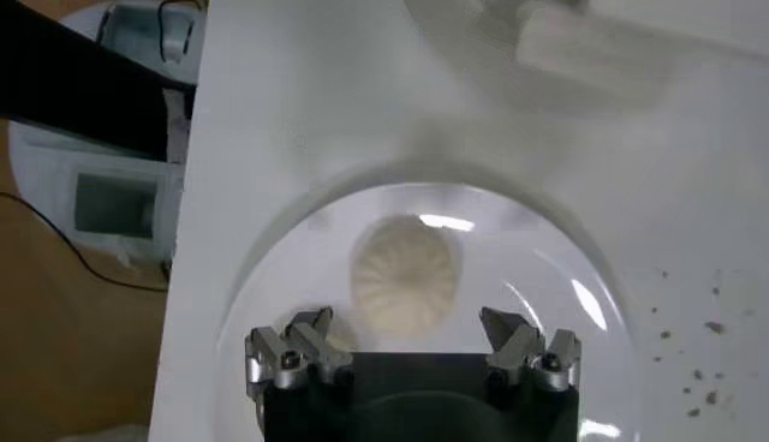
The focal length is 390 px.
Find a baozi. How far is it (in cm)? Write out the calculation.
Location: (406, 275)
Opposite edges: (405, 215), (405, 338)
Size in the image = 338 - 215 = 123 px
True size: about 9.7 cm
Depth = focal length * true size / size in the image = 390 * 9.7 / 123 = 30.8 cm
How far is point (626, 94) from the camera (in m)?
0.334
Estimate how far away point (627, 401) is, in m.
0.306
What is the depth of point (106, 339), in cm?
101.7
